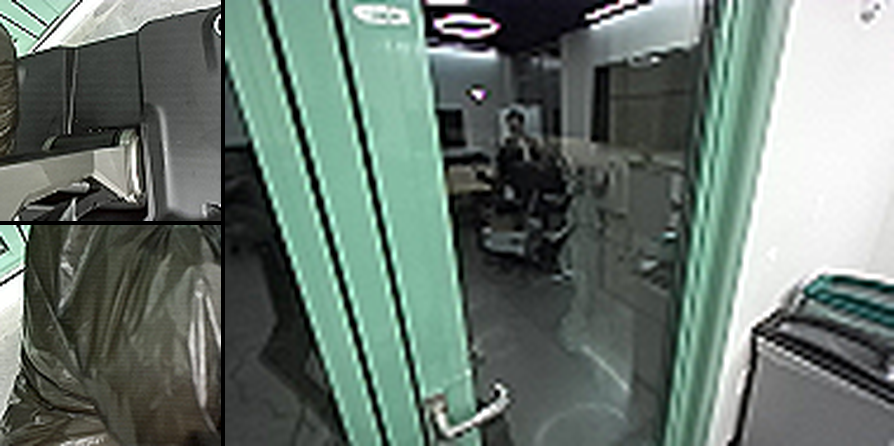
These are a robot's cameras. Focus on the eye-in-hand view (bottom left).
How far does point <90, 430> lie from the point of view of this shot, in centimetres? 13.8 cm
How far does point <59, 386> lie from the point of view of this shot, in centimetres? 15.2 cm
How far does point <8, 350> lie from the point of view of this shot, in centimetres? 70.7 cm
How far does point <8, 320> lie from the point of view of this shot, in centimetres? 73.6 cm
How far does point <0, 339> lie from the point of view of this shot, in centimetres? 71.7 cm
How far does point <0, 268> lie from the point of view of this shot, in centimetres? 75.9 cm
